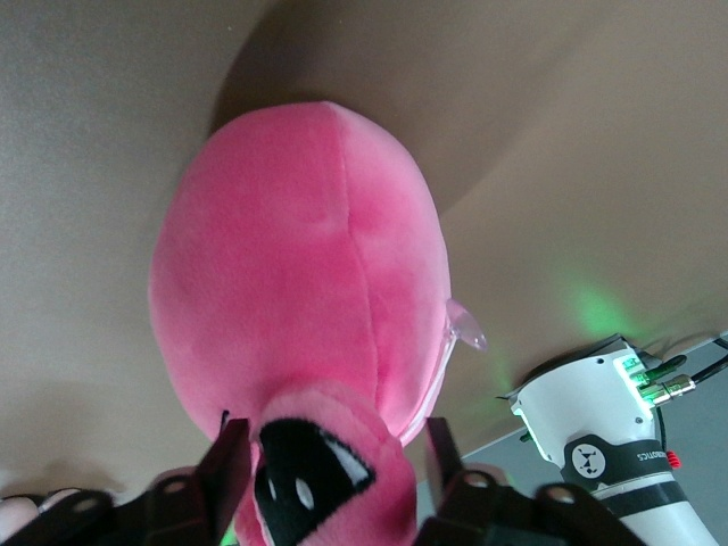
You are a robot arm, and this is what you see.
Is it the surface at 121,241 or the surface at 595,247 that's farther from the camera? Answer in a sentence. Answer: Depth comparison of the surface at 121,241 and the surface at 595,247: the farther is the surface at 595,247.
I'm wondering how far the surface at 164,439 is from the surface at 595,247. Answer in a sentence. Answer: The surface at 595,247 and the surface at 164,439 are 0.492 metres apart.
Depth to the surface at 29,283, please. Answer in a sentence. Answer: The distance from the camera to the surface at 29,283 is 0.271 metres.
Estimate how far from the lens the surface at 478,528 is. Answer in a sentence. Answer: The distance between the lens and the surface at 478,528 is 0.092 metres.
what depth is the surface at 247,230 at
Answer in a sentence. Answer: Looking through the camera, the surface at 247,230 is about 0.161 metres away.
Guess how far the surface at 164,439 is from the lens. Answer in a sentence. Answer: The surface at 164,439 has a depth from the camera of 0.498 metres.
How far does the camera sit from the surface at 142,180? Answer in a sentence. Answer: The surface at 142,180 lies at roughly 0.231 metres from the camera.
